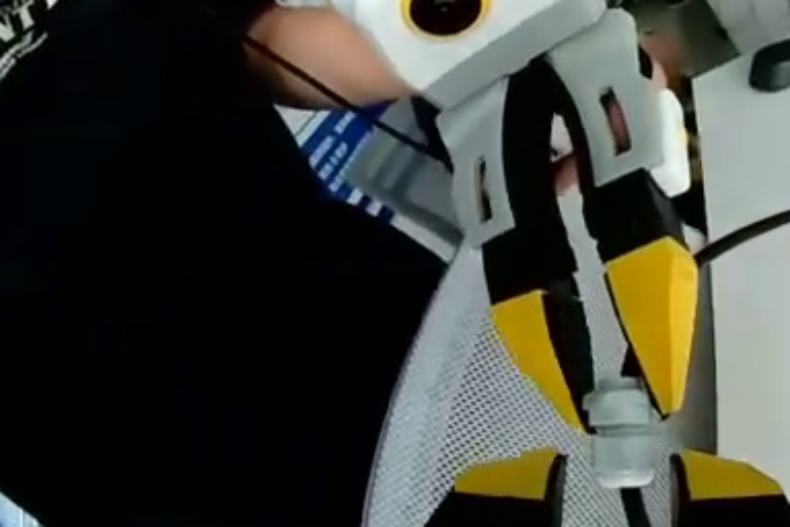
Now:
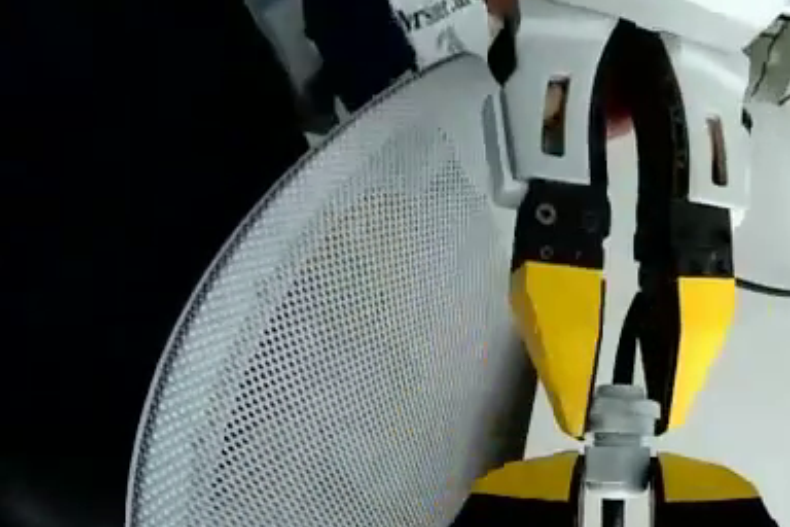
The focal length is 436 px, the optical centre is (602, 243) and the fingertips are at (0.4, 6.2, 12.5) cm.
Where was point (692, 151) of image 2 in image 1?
[590, 138]
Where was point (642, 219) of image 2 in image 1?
[587, 219]
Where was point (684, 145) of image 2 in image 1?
[585, 137]
